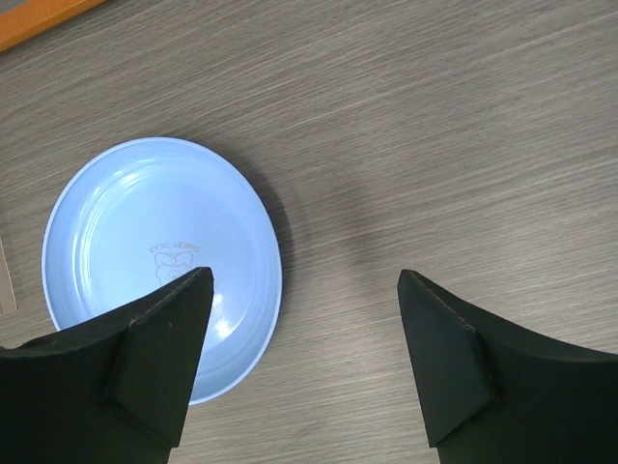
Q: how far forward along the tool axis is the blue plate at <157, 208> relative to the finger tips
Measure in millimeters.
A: Something like 121 millimeters.
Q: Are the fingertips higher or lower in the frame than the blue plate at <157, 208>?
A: In the frame, the fingertips appear lower than the blue plate at <157, 208>.
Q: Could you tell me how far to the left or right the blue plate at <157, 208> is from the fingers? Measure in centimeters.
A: Probably 11.7 centimeters left.
